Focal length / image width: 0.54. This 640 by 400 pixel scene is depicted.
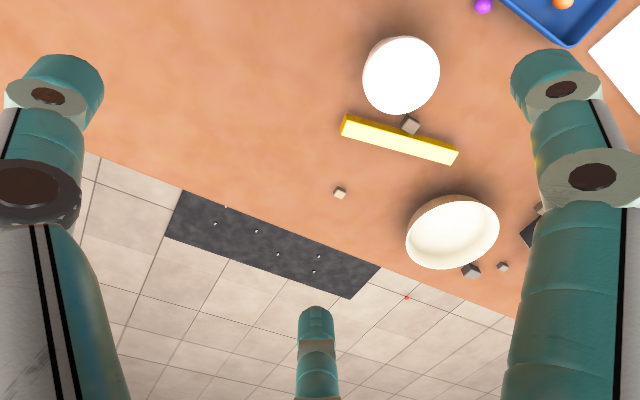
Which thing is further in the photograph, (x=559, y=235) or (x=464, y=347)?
(x=464, y=347)

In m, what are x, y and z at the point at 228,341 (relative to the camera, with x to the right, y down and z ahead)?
(-0.522, 0.807, 2.031)

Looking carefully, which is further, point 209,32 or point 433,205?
point 433,205

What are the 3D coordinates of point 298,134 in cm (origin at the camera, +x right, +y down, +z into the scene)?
(-2.5, -7.6, 41.4)

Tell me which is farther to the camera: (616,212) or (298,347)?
(298,347)

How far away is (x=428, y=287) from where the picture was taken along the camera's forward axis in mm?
1803

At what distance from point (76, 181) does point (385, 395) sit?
2.826 meters

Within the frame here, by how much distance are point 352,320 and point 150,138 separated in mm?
1745

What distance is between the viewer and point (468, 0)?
1.105ft

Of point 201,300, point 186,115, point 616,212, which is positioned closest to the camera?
point 616,212

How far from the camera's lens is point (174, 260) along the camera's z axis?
1627mm

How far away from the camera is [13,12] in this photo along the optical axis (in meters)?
0.330

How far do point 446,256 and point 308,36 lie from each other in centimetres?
34.5

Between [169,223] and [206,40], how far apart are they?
4.162 feet

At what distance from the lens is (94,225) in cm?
148.8

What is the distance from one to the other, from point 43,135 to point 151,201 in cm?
148.0

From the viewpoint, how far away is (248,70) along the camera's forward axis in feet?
1.210

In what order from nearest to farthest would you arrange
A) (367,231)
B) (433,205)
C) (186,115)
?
(186,115), (433,205), (367,231)

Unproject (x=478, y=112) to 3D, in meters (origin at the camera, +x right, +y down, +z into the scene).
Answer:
(0.181, -0.100, 0.405)

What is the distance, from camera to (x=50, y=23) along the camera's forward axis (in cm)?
33.7

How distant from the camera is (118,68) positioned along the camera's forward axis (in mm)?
363

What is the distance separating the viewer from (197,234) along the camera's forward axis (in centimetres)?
152.1

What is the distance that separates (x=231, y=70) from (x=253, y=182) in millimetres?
140
